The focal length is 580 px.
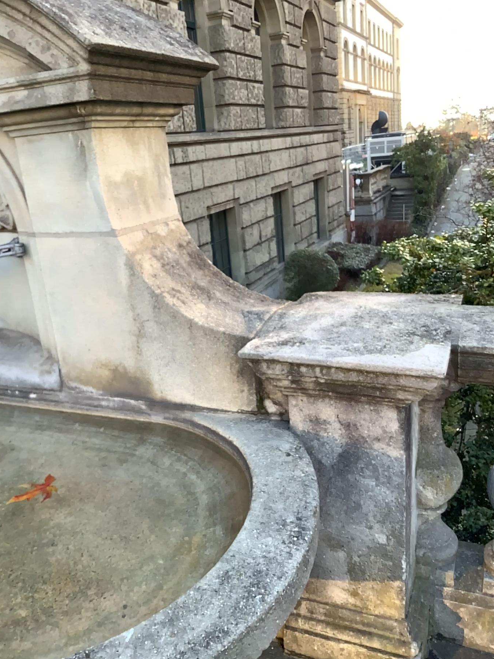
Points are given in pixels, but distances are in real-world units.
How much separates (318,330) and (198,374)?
16.0 inches

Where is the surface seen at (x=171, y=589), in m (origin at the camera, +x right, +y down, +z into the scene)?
(-0.15, 0.50, 1.12)

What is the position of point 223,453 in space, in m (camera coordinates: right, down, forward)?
(-0.07, 0.38, 1.79)

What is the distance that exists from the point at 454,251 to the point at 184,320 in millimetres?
1378

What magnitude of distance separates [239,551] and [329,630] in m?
0.84

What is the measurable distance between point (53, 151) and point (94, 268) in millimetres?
366

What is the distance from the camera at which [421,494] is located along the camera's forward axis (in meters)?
1.81

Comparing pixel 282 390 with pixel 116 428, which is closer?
pixel 282 390

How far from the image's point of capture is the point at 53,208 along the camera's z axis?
5.93 ft

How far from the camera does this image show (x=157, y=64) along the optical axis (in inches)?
66.7

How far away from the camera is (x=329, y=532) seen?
176cm

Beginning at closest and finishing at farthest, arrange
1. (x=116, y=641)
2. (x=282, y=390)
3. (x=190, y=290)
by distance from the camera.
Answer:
(x=116, y=641), (x=282, y=390), (x=190, y=290)

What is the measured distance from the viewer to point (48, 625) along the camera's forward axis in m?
1.08

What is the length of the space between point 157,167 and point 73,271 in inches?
17.8

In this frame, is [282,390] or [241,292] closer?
[282,390]

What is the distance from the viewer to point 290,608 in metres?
1.27

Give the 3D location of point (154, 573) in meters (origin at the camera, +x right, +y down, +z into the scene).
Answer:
(-0.19, 0.50, 1.20)

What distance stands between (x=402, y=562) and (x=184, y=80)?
1639 millimetres

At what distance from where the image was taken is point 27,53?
5.55 ft

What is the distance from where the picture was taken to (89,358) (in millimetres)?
1961

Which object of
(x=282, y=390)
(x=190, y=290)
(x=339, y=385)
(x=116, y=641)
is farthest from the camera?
(x=190, y=290)

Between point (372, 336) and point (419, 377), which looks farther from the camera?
point (372, 336)

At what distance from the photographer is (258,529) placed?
1258 millimetres
